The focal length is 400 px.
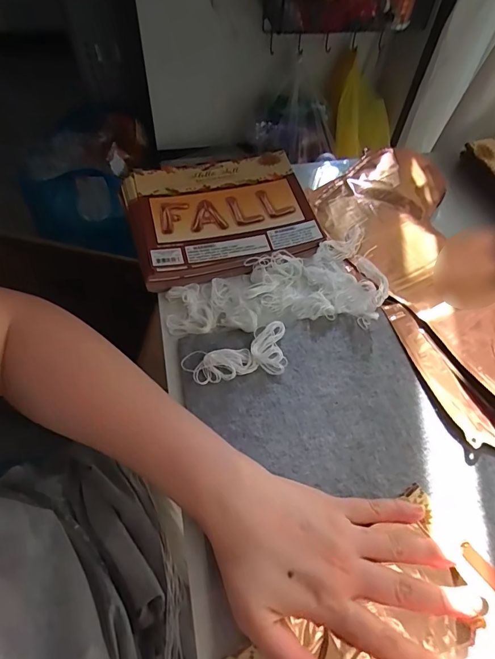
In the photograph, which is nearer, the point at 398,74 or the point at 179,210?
the point at 179,210

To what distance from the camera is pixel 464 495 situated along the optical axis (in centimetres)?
32.5

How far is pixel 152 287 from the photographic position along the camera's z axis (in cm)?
42.1

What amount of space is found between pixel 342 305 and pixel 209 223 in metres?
0.177

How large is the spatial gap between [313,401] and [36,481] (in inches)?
14.53

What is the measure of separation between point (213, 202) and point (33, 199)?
2.629ft

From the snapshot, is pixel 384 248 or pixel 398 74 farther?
pixel 398 74

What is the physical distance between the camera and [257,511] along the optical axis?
271 mm

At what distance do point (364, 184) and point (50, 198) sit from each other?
2.733 feet

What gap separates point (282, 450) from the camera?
33.5 cm

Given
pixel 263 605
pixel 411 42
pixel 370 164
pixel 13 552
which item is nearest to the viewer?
pixel 263 605

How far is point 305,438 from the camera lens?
342mm

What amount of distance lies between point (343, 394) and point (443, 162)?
1.492 ft

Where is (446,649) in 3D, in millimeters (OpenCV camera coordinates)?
(131, 212, 266)

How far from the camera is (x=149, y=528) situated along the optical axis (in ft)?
1.569

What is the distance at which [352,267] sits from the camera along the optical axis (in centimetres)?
46.3

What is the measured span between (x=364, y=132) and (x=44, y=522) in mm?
1216

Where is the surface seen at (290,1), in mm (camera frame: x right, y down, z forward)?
(79, -604, 741)

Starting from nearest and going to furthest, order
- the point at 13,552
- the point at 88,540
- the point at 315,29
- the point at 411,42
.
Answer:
1. the point at 13,552
2. the point at 88,540
3. the point at 315,29
4. the point at 411,42

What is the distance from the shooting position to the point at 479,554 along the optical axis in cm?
30.1

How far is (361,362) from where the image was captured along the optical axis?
0.385 m

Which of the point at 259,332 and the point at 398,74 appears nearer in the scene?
the point at 259,332

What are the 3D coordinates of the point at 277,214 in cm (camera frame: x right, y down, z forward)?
(3.6, -13.5, 47.4)
